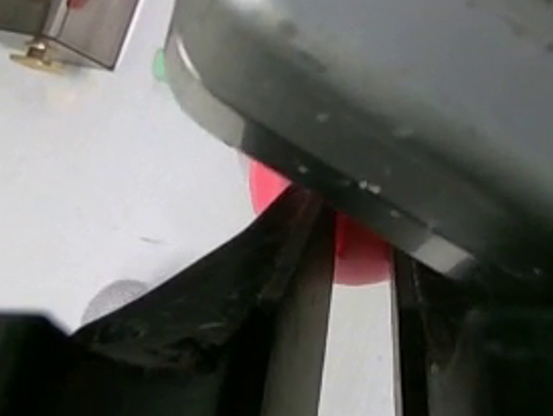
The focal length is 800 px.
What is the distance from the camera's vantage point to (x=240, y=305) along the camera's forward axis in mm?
89

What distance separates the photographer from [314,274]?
135mm

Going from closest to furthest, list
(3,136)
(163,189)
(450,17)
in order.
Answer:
(450,17) → (163,189) → (3,136)

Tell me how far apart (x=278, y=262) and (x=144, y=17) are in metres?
0.527

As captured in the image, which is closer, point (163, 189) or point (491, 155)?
point (491, 155)

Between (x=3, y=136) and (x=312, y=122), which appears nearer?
(x=312, y=122)

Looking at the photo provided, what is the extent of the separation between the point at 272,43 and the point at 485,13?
12mm

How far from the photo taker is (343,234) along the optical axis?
0.490ft

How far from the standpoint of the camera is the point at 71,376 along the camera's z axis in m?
0.046

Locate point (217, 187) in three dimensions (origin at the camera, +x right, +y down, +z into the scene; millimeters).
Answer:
(-37, -14, 536)

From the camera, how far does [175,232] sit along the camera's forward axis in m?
0.545

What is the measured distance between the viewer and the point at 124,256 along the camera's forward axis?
561 mm

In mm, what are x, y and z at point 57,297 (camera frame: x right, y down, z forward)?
(-147, 59, 580)

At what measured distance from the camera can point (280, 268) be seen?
103 millimetres

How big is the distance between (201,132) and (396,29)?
511mm

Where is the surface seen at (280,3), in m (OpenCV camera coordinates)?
(0.000, -0.011, 0.043)

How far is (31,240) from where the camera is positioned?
0.602 metres

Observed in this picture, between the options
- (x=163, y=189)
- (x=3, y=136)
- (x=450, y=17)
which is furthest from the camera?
(x=3, y=136)

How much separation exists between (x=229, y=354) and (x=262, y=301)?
1.7 cm

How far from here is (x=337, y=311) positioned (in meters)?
0.479

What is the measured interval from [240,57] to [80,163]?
56.6 cm

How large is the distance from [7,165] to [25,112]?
0.137 ft
